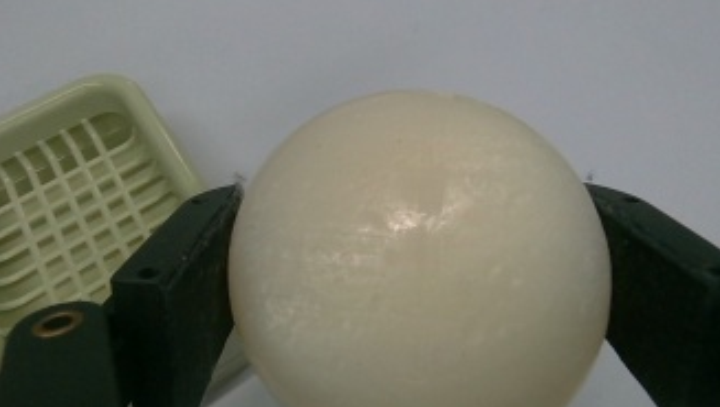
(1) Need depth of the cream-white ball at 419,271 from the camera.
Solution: 7.1cm from the camera.
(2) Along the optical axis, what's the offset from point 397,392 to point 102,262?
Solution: About 9.6cm further away.
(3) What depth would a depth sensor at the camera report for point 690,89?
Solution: It's 21.5cm away.
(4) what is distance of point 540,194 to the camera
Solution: The camera is 7.7cm from point 540,194.
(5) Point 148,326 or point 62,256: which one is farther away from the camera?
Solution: That would be point 62,256.
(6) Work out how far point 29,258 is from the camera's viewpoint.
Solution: It's 16.6cm away.
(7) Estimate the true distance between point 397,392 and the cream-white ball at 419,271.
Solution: Just about 1.7cm.
